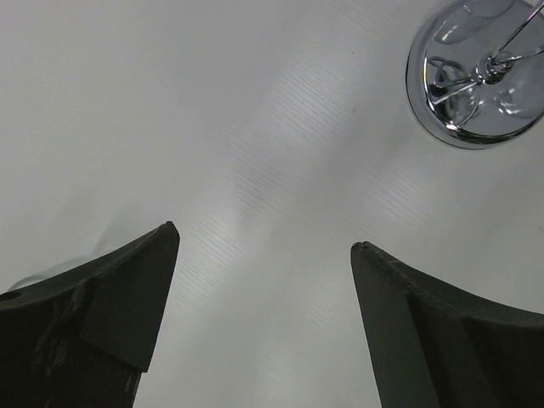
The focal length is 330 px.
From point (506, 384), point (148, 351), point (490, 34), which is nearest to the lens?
point (506, 384)

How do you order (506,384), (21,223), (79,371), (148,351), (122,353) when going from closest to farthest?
(506,384) < (79,371) < (122,353) < (148,351) < (21,223)

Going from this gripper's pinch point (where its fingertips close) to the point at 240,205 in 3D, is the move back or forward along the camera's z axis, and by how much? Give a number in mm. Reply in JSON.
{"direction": "forward", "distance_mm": 194}

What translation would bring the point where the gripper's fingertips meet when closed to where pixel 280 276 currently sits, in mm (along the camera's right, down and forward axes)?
(12, 53, 200)

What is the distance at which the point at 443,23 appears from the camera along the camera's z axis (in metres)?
0.32

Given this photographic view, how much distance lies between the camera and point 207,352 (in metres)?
0.35

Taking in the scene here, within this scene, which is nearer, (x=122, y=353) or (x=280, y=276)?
(x=122, y=353)

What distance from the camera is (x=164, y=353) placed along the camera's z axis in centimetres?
35.5

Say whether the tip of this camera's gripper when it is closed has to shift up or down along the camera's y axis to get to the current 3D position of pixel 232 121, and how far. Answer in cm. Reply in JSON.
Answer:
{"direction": "up", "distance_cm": 10.7}

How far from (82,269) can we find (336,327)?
30.3 centimetres

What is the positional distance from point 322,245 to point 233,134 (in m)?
0.15

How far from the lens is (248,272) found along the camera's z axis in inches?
13.72

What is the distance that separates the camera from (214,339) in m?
0.35

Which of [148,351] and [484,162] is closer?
[148,351]

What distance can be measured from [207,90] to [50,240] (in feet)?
0.74

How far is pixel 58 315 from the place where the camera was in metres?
0.07

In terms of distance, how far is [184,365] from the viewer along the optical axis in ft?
1.17

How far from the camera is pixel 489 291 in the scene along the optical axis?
352 mm

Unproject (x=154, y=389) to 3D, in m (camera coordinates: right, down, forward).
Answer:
(-0.130, 0.197, 0.358)

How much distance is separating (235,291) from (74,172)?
0.682ft

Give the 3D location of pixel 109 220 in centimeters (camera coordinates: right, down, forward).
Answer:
(-17.1, 1.3, 34.4)

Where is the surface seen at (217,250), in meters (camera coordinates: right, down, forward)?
(-0.059, 0.044, 0.347)

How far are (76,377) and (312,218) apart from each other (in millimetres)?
283

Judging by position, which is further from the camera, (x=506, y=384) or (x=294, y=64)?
(x=294, y=64)

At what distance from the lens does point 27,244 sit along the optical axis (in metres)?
0.35

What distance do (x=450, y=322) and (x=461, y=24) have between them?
34.9 cm

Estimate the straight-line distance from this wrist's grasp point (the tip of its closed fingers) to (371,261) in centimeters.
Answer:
5.0
